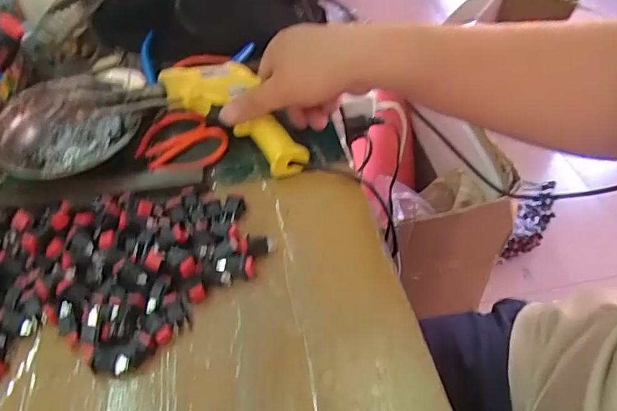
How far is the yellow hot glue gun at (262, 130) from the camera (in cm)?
42.1
